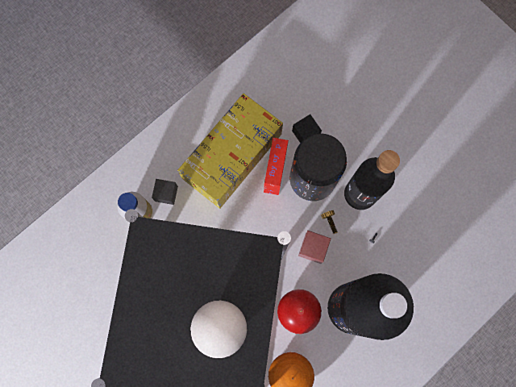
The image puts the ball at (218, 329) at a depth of 682 mm.
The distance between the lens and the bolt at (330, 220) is 1012 mm.
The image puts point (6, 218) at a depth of 1856 mm.
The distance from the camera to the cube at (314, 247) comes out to 976 mm.
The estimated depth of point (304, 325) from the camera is 930 mm.
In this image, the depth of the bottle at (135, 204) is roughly 922 mm.
